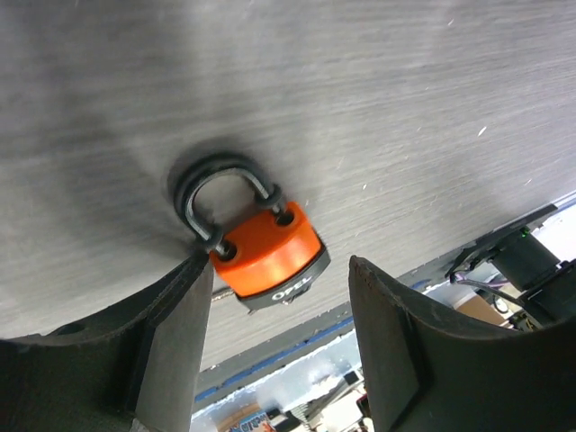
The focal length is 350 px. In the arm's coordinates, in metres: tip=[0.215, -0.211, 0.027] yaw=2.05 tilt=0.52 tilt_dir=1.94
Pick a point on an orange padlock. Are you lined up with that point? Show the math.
Orange padlock: at (270, 257)
Spot straight below the gripper: (280, 261)
Error right in the picture: about -0.006 m
Error up in the picture: about 0.012 m
Picture right, in the arm's axes = (cos(yaw), sin(yaw)) = (cos(2.05), sin(2.05)) = (-0.461, 0.887)
Picture up, in the arm's axes = (-sin(yaw), cos(yaw)) = (-0.887, -0.461)
Move = error right * picture right + error up * picture up = -0.006 * (-0.461, 0.887) + 0.012 * (-0.887, -0.461) = (-0.008, -0.011) m
Goal = tip + move = (0.215, -0.211) + (-0.008, -0.011) = (0.207, -0.222) m
Distance to move = sqrt((-0.008)^2 + (-0.011)^2) = 0.014 m
Lined up (within 0.02 m)? 0.014 < 0.02, so yes
